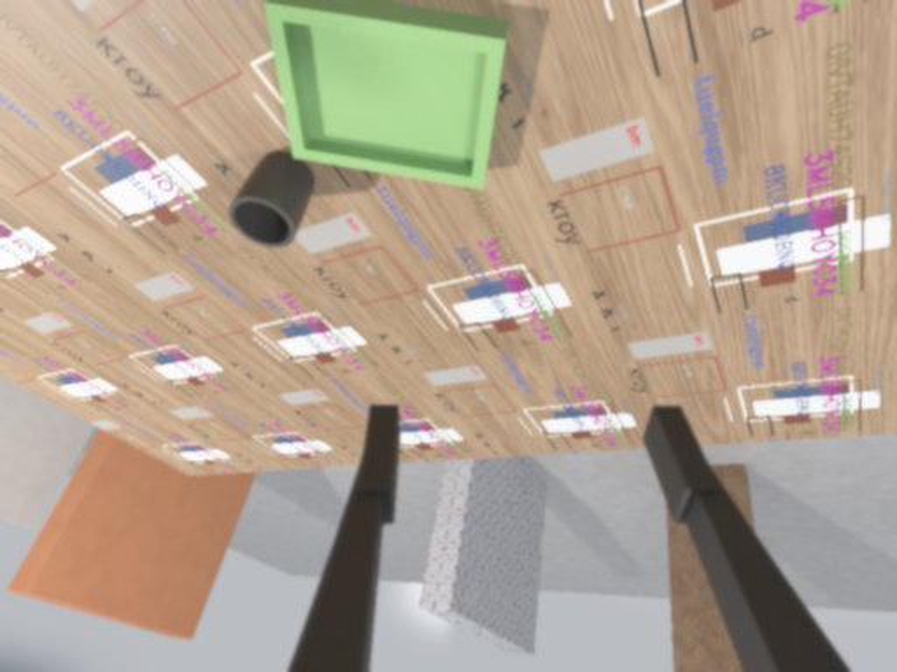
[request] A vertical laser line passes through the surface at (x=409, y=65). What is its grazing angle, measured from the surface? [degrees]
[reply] 90
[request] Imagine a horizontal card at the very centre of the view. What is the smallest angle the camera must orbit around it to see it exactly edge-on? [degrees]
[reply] 35
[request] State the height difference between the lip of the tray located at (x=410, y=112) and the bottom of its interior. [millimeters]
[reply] 9
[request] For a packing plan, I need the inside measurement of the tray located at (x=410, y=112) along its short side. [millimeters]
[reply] 62
